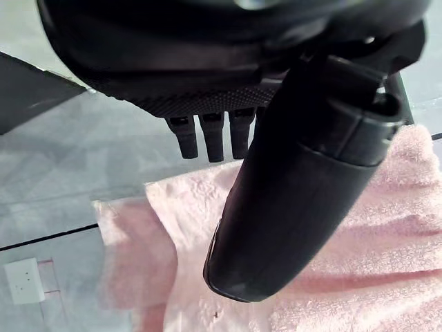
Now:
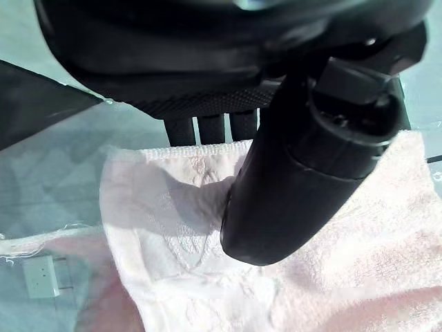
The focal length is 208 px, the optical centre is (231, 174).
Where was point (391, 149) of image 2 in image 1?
hidden
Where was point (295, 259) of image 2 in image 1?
hidden
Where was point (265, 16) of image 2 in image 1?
on the gripper
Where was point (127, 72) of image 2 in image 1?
on the gripper
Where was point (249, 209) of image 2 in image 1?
on the gripper
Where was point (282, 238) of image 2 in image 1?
on the gripper
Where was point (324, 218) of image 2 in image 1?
on the gripper
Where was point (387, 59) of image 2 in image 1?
on the gripper
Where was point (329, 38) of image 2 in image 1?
on the gripper
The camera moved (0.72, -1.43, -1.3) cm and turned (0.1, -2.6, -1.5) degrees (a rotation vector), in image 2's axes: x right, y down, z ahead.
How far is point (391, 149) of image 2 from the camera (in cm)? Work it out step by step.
Match in image 1: hidden, so can't triangulate
Depth ≈ 14.2 cm
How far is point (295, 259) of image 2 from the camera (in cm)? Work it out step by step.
Match in image 1: hidden, so can't triangulate
Depth ≈ 12.7 cm
